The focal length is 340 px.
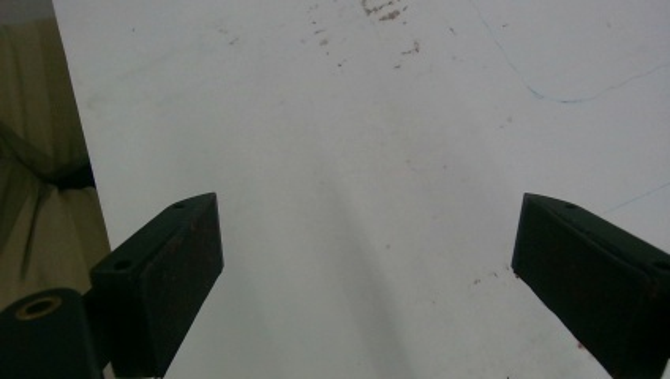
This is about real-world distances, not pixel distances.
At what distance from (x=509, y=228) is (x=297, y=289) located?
13.7 centimetres

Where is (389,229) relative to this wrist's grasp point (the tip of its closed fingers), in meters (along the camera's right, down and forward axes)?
(0.026, 0.019, 0.104)

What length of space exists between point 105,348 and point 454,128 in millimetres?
221

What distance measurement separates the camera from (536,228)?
0.289ft

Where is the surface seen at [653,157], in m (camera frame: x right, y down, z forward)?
(0.208, -0.021, 0.223)

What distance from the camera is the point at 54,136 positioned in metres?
0.375

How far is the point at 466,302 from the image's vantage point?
0.203m

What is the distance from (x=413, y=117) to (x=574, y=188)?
0.113 meters

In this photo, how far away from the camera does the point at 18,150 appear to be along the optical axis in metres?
0.358

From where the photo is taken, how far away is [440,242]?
0.699 ft

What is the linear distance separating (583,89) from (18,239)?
472 millimetres

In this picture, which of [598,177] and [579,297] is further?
[598,177]

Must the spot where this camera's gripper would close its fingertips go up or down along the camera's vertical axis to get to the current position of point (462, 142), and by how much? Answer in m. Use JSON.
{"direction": "up", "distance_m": 0.037}

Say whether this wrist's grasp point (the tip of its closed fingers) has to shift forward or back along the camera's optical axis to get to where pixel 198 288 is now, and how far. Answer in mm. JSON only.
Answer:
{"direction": "back", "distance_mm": 29}

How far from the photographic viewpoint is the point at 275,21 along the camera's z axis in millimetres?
260

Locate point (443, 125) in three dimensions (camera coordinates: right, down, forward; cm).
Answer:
(7.4, -4.3, 23.3)

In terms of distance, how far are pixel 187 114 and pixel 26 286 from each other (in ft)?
0.681

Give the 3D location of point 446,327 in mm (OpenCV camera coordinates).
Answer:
(65, 81, 200)

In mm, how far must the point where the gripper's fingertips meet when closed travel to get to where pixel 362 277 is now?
108

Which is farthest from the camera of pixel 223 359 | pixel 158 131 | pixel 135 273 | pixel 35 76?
pixel 35 76

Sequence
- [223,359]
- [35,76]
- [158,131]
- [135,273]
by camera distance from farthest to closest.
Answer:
[35,76], [158,131], [223,359], [135,273]

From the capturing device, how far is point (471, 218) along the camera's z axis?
216 mm

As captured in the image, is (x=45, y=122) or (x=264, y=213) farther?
(x=45, y=122)

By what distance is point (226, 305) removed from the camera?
0.208 meters

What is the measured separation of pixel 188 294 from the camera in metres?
0.079

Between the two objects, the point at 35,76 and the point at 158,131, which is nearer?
the point at 158,131

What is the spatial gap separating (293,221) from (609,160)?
21.0 cm
